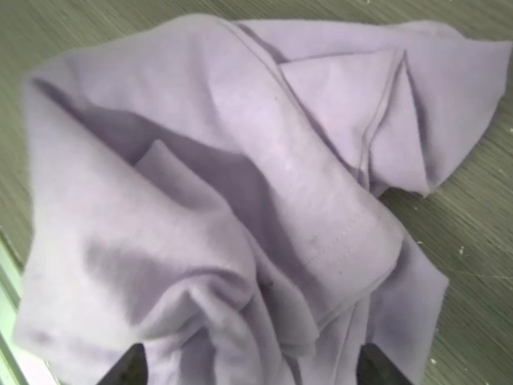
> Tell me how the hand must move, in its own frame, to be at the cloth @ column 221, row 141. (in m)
left 0.012 m / up 0.047 m / forward 0.056 m
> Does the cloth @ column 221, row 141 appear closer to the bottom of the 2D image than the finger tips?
no
